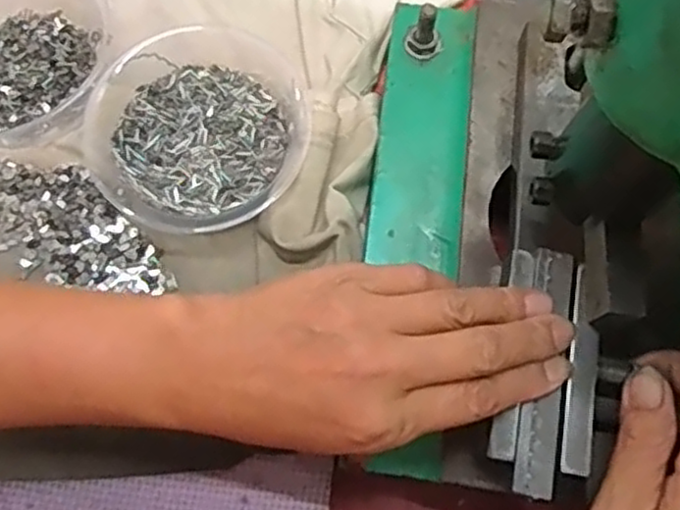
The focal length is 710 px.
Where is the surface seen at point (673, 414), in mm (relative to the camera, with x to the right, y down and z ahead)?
(132, 62, 289)

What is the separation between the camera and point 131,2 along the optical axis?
0.460 metres

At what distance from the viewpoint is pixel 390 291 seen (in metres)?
0.283

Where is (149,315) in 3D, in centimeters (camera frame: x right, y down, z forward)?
(-7.6, 2.3, 29.0)

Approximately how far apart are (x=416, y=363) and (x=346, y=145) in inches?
7.26

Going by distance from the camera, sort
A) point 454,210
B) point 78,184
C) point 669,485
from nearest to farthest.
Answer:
point 669,485
point 454,210
point 78,184

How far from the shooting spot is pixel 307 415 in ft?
0.904

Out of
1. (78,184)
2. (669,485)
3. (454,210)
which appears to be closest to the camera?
(669,485)

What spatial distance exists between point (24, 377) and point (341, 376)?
0.403ft

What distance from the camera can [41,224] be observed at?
0.417 m

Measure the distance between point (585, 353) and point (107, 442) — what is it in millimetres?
248

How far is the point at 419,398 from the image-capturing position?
271 millimetres

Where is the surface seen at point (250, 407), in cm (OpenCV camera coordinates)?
(-3.5, 5.8, 28.6)

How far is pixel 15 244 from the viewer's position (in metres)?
0.417

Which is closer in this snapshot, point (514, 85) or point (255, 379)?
point (255, 379)

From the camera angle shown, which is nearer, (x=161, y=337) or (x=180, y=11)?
(x=161, y=337)

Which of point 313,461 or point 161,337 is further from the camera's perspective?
point 313,461

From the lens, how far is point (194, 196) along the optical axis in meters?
0.397

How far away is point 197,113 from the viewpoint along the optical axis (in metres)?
0.411

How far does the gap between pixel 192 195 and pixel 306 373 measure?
16.2 centimetres

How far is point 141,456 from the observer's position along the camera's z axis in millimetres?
390

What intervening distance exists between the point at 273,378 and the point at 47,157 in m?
0.246

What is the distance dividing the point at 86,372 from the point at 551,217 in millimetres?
216
